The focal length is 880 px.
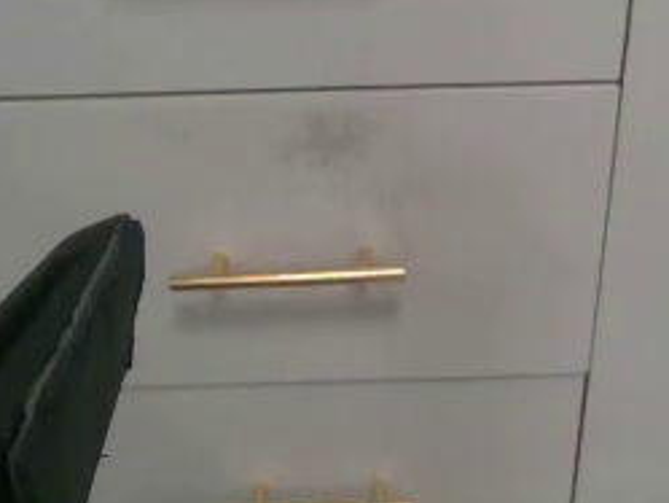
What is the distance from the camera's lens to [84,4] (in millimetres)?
498

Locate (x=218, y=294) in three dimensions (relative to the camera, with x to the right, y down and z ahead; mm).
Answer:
(-77, 29, 606)

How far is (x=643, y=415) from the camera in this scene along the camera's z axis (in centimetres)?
66.7

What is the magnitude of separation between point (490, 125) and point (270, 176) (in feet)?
0.46

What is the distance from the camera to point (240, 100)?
526 mm

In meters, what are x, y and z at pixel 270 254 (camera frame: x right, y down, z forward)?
(-0.041, 0.002, 0.586)

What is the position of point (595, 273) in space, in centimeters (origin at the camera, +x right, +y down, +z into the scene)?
(17.9, 1.5, 59.1)

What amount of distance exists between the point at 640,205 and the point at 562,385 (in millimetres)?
161

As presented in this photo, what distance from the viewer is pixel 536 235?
57.4 centimetres

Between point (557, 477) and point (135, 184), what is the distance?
1.339 ft

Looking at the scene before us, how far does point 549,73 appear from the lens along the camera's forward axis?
511 mm

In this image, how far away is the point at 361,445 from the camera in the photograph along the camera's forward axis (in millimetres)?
686

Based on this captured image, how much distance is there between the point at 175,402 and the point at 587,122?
1.174 ft

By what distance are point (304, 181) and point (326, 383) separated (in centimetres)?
17.0

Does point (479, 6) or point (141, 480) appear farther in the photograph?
point (141, 480)

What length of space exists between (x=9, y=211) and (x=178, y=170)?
0.367 feet

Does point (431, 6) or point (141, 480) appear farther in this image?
point (141, 480)

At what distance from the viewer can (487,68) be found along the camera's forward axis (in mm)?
510

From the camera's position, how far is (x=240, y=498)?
28.55 inches

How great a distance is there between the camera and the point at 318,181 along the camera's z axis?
55.5 cm
